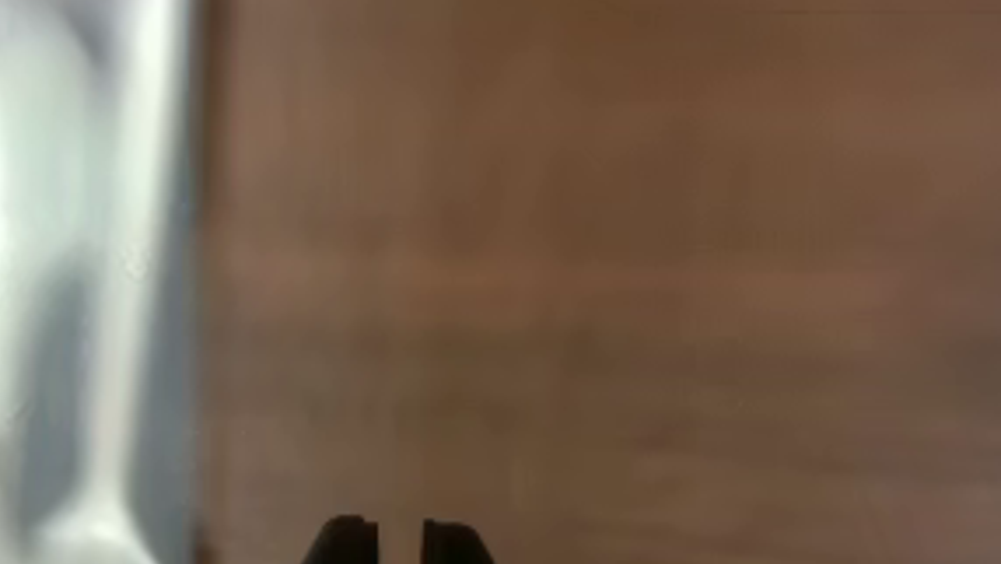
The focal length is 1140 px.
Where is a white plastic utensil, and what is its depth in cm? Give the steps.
Position in the image: (5, 131)
Edge pixels: (7, 40), (7, 474)
Size in pixels = 474 - 40 = 434 px
True size ≈ 8.4 cm
Distance from the camera = focal length * true size / size in pixels = 1140 * 8.4 / 434 = 22.1 cm
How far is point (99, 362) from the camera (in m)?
0.212
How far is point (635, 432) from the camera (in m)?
0.197
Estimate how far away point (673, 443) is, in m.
0.196
